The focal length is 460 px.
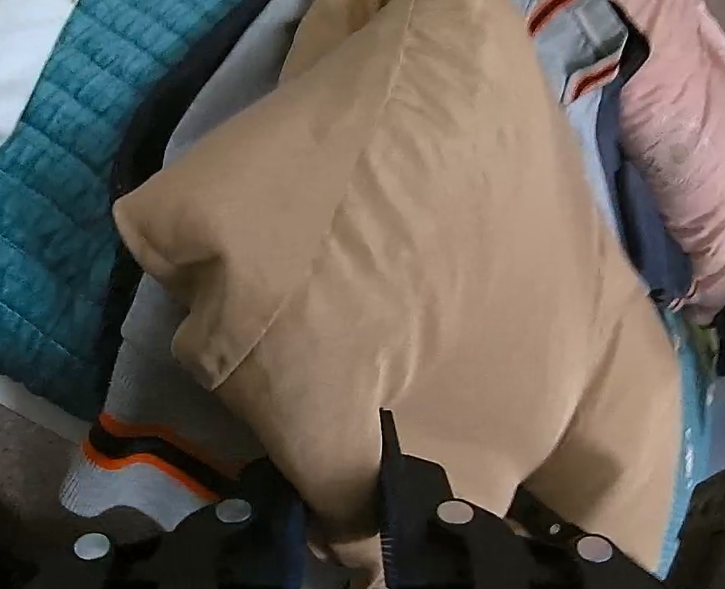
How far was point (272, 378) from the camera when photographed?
0.097 metres

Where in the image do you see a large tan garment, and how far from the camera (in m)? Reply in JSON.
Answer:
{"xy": [419, 214], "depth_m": 0.125}

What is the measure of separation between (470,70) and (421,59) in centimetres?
2.0

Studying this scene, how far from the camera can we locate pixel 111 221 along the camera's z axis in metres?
0.134

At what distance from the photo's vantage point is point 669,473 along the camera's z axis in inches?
12.32

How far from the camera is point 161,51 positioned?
0.151 m

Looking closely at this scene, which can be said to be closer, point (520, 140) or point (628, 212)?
point (520, 140)

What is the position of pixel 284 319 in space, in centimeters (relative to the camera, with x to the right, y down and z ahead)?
(-1.7, 0.5, 9.8)

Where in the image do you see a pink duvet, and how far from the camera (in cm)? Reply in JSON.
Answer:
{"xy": [644, 12], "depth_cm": 39.0}

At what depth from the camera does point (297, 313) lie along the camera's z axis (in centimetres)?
10.0

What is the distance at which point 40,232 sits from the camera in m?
0.117

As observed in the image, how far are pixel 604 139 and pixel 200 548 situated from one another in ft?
1.875

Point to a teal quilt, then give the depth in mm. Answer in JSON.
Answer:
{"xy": [28, 184], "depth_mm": 115}

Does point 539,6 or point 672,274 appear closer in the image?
point 539,6

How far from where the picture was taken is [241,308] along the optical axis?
93mm

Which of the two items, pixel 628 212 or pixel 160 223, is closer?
pixel 160 223

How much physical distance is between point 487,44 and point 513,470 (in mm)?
185

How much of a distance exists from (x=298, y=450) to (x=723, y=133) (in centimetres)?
72.1

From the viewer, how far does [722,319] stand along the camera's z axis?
2.233ft

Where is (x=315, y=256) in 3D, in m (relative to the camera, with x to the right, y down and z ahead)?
(-0.011, -0.008, 0.103)
